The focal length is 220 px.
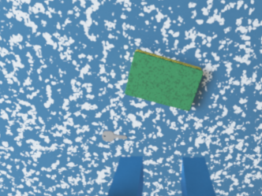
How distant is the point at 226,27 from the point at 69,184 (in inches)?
16.53

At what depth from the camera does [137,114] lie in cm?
39.3

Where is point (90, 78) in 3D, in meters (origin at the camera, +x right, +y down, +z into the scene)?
(-0.065, -0.032, 0.382)

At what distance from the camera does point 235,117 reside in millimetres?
367

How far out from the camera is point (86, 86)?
388 mm

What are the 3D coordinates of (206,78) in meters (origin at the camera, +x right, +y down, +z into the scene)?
(0.125, -0.033, 0.352)

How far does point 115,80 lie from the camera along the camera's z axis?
377 mm

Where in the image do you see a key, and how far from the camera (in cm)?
(111, 136), 41.2 cm

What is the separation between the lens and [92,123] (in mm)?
411

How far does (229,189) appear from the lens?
0.42m

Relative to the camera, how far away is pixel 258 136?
37.4 centimetres

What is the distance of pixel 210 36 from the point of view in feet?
1.08

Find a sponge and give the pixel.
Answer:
(163, 80)
